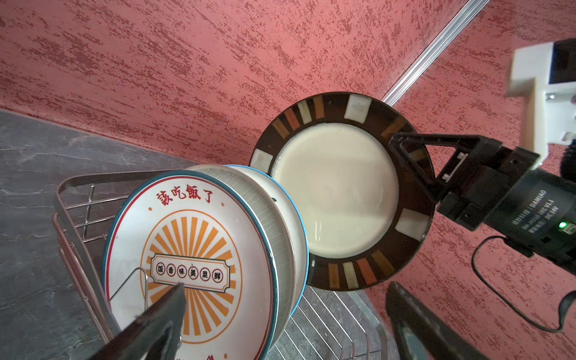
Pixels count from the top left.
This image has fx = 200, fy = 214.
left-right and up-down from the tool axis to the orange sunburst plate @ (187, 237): 101 mm left, 58 mm down
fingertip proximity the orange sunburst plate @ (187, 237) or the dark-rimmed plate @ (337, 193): the orange sunburst plate
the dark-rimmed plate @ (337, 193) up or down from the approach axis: down
